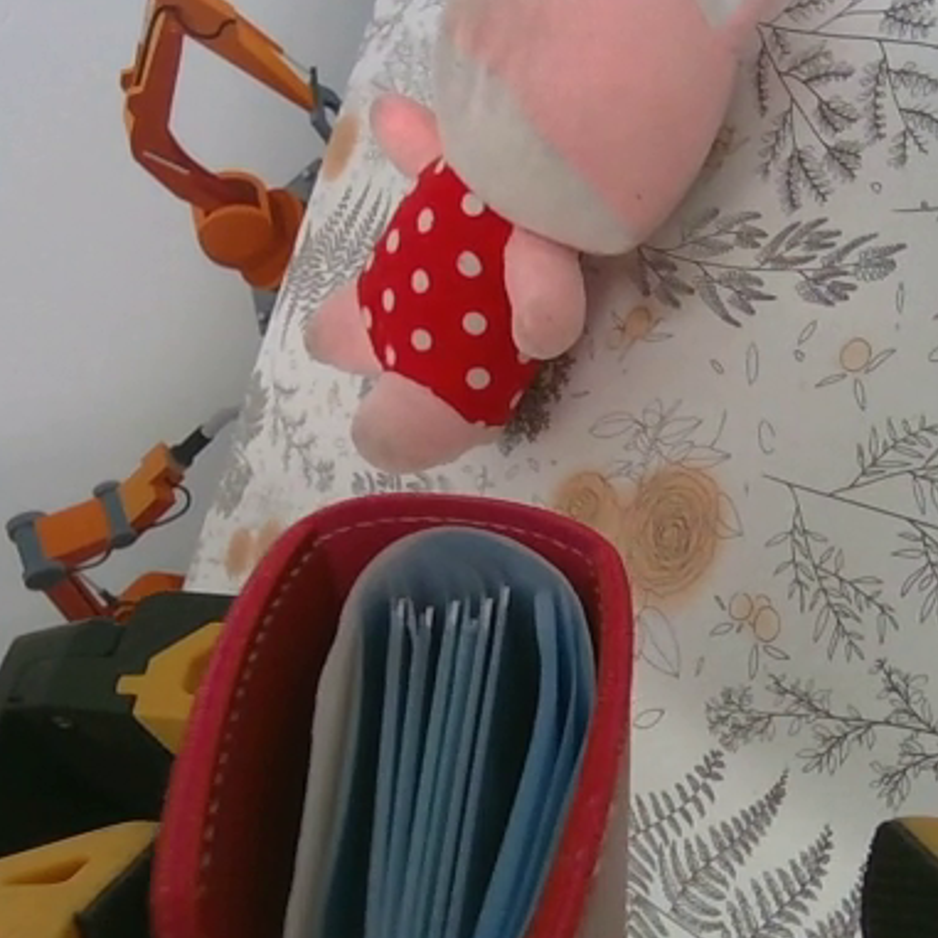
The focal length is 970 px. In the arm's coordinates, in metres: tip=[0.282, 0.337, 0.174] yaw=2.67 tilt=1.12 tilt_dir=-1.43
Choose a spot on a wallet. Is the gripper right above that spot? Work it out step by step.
Wallet: pixel (390, 872)
Going straight down, the gripper lands at: (533, 868)
Gap right in the image ≈ 0.001 m
Gap up in the image ≈ 0.000 m
Image right, in the arm's axes = (cos(yaw), sin(yaw)) = (cos(2.67), sin(2.67)) = (-0.891, 0.454)
Image up, in the arm's axes = (-sin(yaw), cos(yaw)) = (-0.454, -0.891)
Move = gap right · image right + gap up · image up = 0.001 · (-0.891, 0.454) + 0.000 · (-0.454, -0.891) = (-0.001, 0.000) m
Goal = tip + move = (0.282, 0.337) + (-0.001, 0.000) = (0.281, 0.337) m
Length of the move = √((-0.001)² + 0.000²) = 0.001 m
Lined up (within 0.02 m)? 0.001 < 0.02, so yes
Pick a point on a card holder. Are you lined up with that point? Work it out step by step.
Card holder: pixel (237, 813)
Going straight down, the gripper lands at: (533, 868)
Gap right in the image ≈ -0.009 m
Gap up in the image ≈ 0.004 m
Image right, in the arm's axes = (cos(yaw), sin(yaw)) = (cos(2.67), sin(2.67)) = (-0.891, 0.454)
Image up, in the arm's axes = (-sin(yaw), cos(yaw)) = (-0.454, -0.891)
Move = gap right · image right + gap up · image up = -0.009 · (-0.891, 0.454) + 0.004 · (-0.454, -0.891) = (0.006, -0.008) m
Goal = tip + move = (0.282, 0.337) + (0.006, -0.008) = (0.288, 0.329) m
Length of the move = √(0.006² + (-0.008)²) = 0.010 m
Lined up (within 0.02 m)? 0.010 < 0.02, so yes
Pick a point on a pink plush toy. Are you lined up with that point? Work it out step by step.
Pink plush toy: pixel (587, 38)
Going straight down, the gripper lands at: (533, 868)
Gap right in the image ≈ -0.069 m (as if seen from straight overhead; perspective puts the point's pixel right of the landing spot)
Gap up in the image ≈ 0.219 m
Image right, in the arm's axes = (cos(yaw), sin(yaw)) = (cos(2.67), sin(2.67)) = (-0.891, 0.454)
Image up, in the arm's axes = (-sin(yaw), cos(yaw)) = (-0.454, -0.891)
Move = gap right · image right + gap up · image up = -0.069 · (-0.891, 0.454) + 0.219 · (-0.454, -0.891) = (-0.038, -0.226) m
Goal = tip + move = (0.282, 0.337) + (-0.038, -0.226) = (0.244, 0.111) m
Length of the move = √((-0.038)² + (-0.226)²) = 0.229 m
Lined up (within 0.02 m)? 0.229 ≥ 0.02, so no
